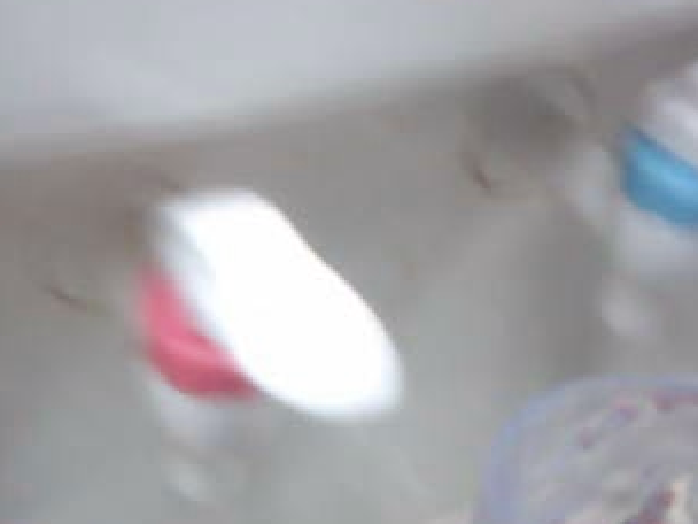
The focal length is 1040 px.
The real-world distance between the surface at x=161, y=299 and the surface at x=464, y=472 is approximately 0.204 m.
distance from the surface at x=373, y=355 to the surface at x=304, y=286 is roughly 0.014 m
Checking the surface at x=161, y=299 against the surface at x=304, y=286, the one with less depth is the surface at x=304, y=286.
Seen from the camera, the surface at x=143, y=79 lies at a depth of 0.128 m.
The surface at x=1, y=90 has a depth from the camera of 0.118 m.
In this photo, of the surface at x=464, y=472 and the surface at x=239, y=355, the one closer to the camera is the surface at x=239, y=355.
